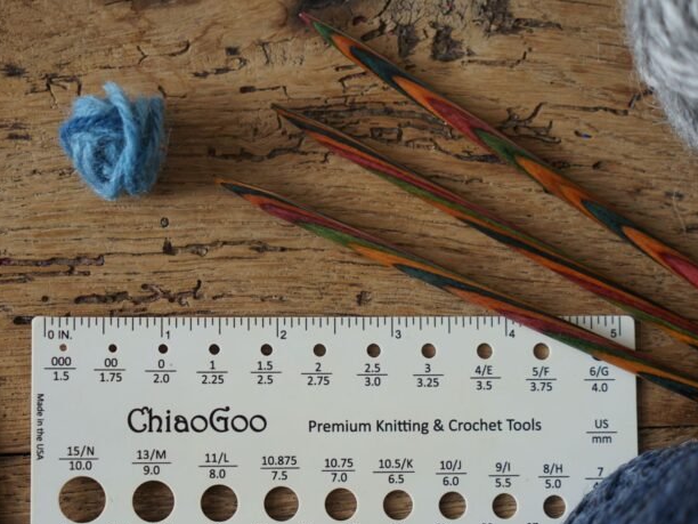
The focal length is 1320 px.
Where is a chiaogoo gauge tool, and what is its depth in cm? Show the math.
Location: (315, 433)
Edge pixels: (34, 437), (633, 424)
Size in the image = √((633 − 34)² + (437 − 424)²) = 599 px
Real size ≈ 13.2 cm
Depth = focal length × real size / size in the image = 1320 × 13.2 / 599 = 29.1 cm
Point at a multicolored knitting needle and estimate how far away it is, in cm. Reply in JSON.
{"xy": [521, 315], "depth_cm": 28.8}
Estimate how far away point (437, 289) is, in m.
0.29
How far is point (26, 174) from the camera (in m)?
0.29
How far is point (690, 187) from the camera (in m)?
0.29
